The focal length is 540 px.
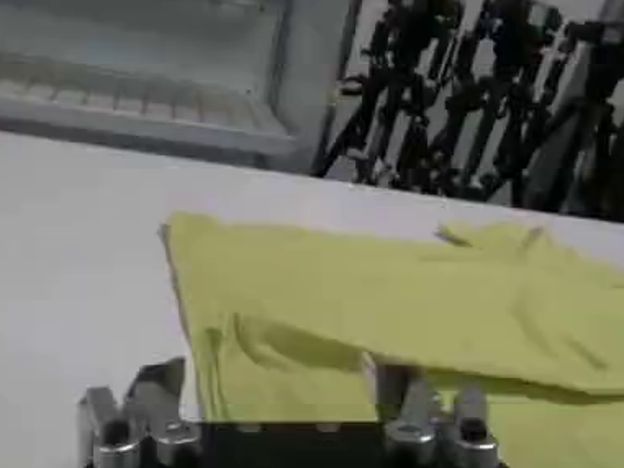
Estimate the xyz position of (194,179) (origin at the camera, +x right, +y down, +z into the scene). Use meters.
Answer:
(-0.125, -0.058, 0.558)

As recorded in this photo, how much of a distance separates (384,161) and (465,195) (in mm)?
290

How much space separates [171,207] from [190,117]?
64.8cm

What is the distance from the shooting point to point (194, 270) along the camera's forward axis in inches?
15.42

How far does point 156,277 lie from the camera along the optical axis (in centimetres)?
37.5

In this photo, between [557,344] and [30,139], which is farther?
[30,139]

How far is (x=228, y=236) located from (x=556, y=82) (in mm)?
1401

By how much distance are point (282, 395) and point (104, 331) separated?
4.41 inches

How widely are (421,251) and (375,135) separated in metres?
0.758

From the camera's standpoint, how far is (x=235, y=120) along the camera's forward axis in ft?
3.735

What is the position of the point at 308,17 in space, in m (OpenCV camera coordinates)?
(-0.010, -0.446, 1.124)

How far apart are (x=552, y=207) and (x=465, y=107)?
39.8cm

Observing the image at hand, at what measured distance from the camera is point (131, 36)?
126.1 centimetres

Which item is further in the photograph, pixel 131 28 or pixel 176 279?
pixel 131 28

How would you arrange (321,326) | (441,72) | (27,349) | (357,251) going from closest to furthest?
(27,349)
(321,326)
(357,251)
(441,72)

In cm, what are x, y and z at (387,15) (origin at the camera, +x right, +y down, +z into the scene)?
(17.2, -51.2, 130.2)

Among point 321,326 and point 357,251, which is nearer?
point 321,326

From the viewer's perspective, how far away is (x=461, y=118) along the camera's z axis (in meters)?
1.292

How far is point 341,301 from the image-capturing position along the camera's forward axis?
0.405m

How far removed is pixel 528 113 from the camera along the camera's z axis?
59.01 inches

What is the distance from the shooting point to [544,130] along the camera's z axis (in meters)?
1.529

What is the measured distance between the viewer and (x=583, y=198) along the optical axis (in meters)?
1.470

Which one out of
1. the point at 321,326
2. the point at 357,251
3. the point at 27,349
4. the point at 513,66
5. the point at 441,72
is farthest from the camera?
the point at 513,66
